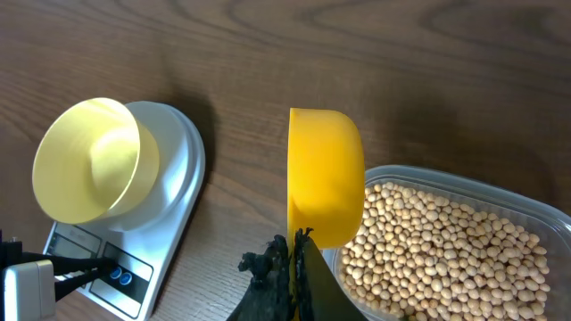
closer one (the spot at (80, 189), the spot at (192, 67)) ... the spot at (80, 189)
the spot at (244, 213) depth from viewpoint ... 0.301 m
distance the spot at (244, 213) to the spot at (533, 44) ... 0.328 m
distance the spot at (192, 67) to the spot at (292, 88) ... 0.136 m
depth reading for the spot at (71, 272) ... 0.270 m
